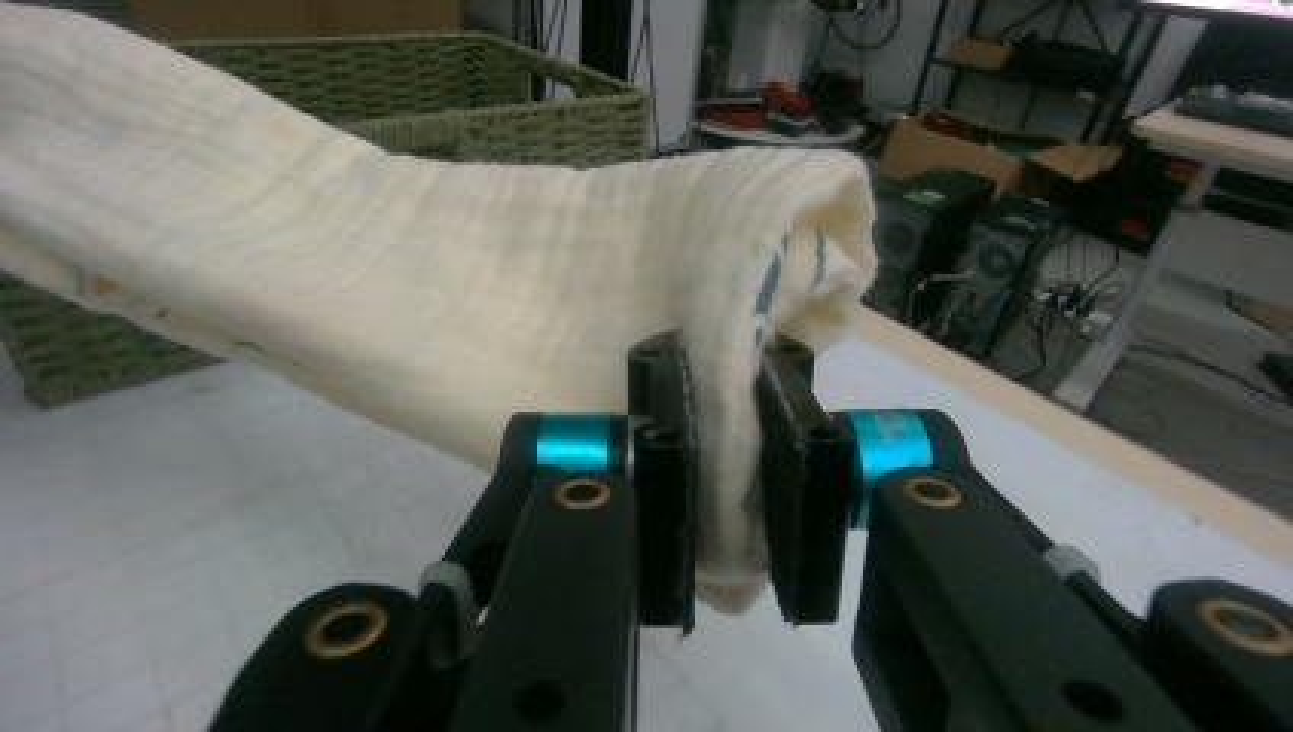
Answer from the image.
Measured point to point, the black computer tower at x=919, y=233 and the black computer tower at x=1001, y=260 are 206mm apart.
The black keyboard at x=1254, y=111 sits 1193mm from the camera.
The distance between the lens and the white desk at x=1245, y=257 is 1434mm.
